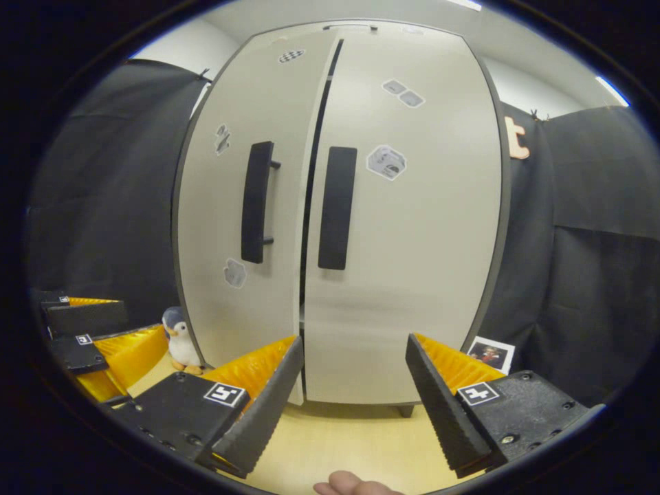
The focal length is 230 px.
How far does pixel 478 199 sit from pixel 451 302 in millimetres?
142

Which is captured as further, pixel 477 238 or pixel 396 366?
pixel 396 366

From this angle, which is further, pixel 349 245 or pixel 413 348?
pixel 349 245

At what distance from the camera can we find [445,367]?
0.282ft

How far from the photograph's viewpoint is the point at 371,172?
0.21m

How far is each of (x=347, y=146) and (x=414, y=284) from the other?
184 millimetres

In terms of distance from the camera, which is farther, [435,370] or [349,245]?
[349,245]

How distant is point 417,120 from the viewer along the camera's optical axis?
0.19 m

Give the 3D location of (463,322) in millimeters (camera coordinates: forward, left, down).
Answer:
(226, -168, 108)

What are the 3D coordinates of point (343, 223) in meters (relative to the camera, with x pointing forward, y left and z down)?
(0.207, -0.013, -0.026)

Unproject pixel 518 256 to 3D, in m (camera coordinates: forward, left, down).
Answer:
(0.669, -0.785, 0.035)

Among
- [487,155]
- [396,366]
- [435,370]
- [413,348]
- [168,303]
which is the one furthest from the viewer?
[168,303]

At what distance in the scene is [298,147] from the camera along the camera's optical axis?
0.20m

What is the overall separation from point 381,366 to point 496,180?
309 millimetres

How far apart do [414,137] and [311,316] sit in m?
0.26

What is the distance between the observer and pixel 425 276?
22.3 cm

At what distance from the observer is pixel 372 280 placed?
230mm

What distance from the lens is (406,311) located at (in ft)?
0.76

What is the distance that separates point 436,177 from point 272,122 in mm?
194

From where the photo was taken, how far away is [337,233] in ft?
0.69

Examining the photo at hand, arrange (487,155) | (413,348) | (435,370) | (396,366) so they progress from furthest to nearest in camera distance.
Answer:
1. (396,366)
2. (487,155)
3. (413,348)
4. (435,370)

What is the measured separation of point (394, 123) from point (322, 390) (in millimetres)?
426

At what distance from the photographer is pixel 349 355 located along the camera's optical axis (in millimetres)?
253
